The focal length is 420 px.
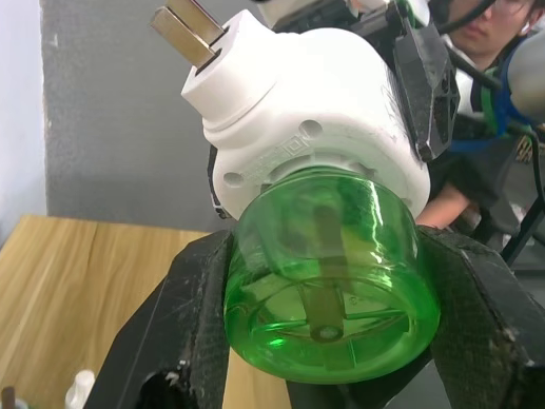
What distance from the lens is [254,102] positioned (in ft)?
0.311

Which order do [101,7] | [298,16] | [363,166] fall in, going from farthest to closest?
[101,7]
[298,16]
[363,166]

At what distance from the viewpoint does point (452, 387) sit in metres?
0.076

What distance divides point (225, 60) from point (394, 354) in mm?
71

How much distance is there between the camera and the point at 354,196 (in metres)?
0.084

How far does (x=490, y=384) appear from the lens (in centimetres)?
6.2

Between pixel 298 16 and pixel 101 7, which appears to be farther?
pixel 101 7

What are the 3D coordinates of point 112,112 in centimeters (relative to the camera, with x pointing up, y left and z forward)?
(14.3, 24.9, 65.4)

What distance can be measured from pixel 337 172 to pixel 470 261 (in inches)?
1.21

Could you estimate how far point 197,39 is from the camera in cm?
9.5

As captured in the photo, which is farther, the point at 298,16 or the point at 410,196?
the point at 298,16

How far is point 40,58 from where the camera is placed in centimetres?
57.8

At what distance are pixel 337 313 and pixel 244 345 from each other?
0.067 ft

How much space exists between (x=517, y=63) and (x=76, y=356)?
1.346 feet

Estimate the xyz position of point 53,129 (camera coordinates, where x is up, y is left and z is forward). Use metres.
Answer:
(0.114, 0.334, 0.642)

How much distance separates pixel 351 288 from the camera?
74 mm

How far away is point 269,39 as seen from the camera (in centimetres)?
9.7
